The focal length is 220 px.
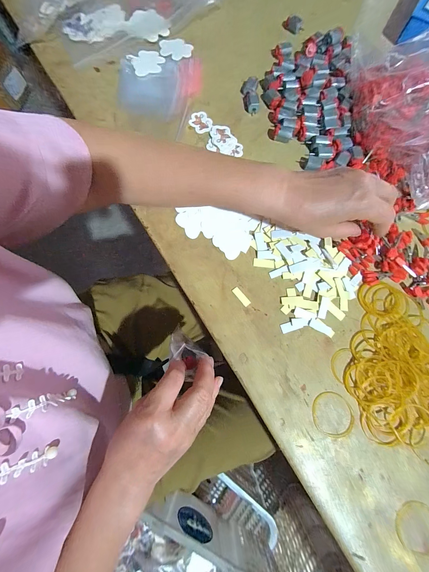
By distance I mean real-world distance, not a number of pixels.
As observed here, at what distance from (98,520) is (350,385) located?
0.977 ft

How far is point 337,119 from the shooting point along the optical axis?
1.149ft

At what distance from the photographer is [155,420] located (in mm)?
202

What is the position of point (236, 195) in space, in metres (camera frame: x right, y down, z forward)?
(0.023, -0.095, 0.233)

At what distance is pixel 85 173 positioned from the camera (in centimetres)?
22.8

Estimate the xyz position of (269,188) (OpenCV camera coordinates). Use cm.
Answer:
(5.6, -9.9, 22.5)

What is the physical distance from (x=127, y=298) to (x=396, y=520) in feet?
1.480

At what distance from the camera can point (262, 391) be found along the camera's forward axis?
0.267 m

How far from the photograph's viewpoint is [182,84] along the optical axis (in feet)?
1.197

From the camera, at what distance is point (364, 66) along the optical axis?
0.360 meters

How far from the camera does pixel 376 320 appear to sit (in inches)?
11.39

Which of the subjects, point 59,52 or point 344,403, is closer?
point 344,403

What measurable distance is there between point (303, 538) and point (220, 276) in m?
0.898

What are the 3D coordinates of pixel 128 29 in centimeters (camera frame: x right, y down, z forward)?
(-15.4, -45.8, 39.5)

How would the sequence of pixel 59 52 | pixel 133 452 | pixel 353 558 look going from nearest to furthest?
pixel 133 452 → pixel 353 558 → pixel 59 52

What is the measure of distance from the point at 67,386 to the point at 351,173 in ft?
1.300

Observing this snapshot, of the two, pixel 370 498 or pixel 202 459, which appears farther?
pixel 202 459

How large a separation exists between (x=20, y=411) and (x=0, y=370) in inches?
1.77

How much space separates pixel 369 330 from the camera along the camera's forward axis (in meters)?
0.287

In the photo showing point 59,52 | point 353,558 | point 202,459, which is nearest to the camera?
point 353,558

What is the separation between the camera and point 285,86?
363 millimetres

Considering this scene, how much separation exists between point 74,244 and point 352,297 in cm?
116.1
